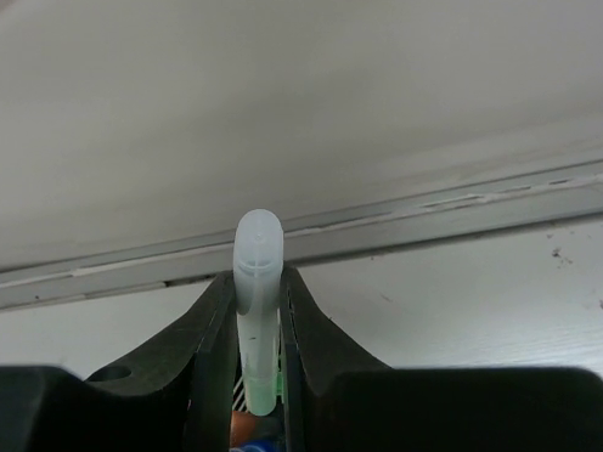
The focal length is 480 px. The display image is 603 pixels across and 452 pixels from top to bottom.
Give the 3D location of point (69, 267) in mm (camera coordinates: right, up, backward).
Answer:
(-239, -43, -483)

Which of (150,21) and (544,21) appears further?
(544,21)

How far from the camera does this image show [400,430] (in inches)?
1.24

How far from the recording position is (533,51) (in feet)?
0.857

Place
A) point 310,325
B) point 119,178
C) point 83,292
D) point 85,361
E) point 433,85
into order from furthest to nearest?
point 83,292 → point 85,361 → point 119,178 → point 433,85 → point 310,325

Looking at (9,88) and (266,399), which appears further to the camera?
(9,88)

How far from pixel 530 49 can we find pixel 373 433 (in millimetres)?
277

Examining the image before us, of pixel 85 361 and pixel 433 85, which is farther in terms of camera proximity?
pixel 85 361

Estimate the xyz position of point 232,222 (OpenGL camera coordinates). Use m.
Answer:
(-0.064, 0.003, -0.444)

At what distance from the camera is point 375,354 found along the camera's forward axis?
36.7cm

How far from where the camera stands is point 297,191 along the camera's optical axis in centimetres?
40.0

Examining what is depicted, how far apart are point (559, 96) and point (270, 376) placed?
25.9 centimetres

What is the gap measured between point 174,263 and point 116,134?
0.615ft

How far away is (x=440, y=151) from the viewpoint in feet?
1.211

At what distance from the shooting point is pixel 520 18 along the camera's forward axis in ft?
0.775

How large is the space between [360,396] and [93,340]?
450 millimetres

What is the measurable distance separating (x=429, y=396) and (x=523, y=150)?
0.395 metres

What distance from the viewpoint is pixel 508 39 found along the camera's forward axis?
250 mm

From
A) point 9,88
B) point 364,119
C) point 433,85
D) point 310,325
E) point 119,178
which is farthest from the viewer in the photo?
point 119,178

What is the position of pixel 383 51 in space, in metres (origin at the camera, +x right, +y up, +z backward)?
(0.042, 0.090, -0.247)

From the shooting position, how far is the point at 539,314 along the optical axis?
351 mm

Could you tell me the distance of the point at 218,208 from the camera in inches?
16.16
